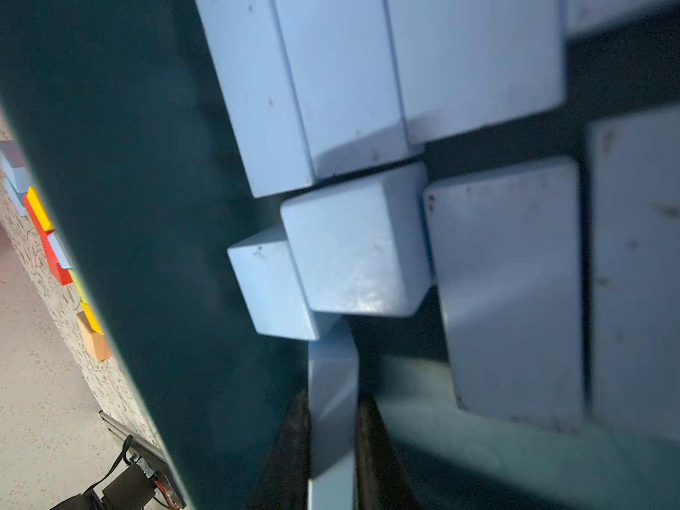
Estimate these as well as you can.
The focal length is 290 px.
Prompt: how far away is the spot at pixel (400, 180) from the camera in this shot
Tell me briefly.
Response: 64 millimeters, roughly.

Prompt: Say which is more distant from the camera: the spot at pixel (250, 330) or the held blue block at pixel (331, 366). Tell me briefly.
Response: The spot at pixel (250, 330) lies farther out.

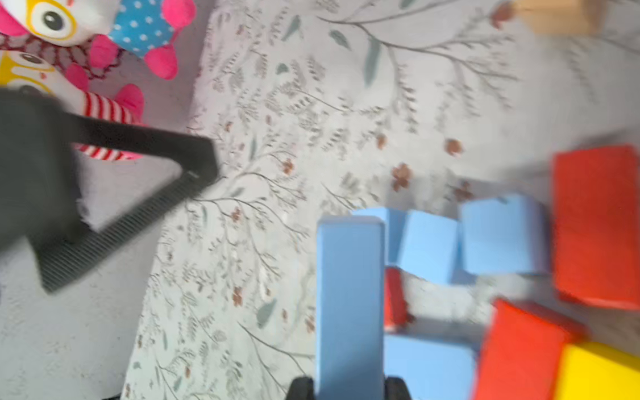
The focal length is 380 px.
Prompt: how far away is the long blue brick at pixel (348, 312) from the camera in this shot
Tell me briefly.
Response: 84 millimeters, roughly.

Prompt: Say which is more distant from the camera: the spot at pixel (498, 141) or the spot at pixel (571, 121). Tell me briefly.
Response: The spot at pixel (498, 141) lies farther out.

